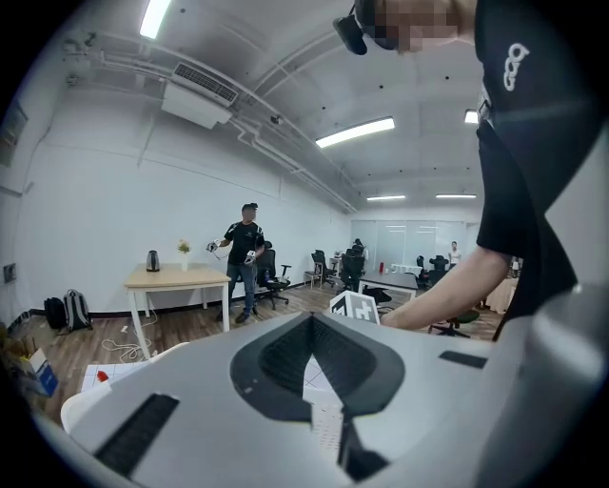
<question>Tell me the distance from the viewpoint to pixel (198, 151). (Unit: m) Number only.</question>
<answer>1.711</answer>
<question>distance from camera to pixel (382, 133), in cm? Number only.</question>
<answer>243.7</answer>
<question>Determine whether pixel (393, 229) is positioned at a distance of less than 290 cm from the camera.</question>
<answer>nope</answer>
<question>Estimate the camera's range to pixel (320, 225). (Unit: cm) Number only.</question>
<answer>444.2</answer>
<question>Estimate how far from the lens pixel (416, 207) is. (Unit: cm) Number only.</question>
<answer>427.6</answer>
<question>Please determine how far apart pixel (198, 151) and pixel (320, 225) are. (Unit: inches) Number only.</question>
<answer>140.5</answer>
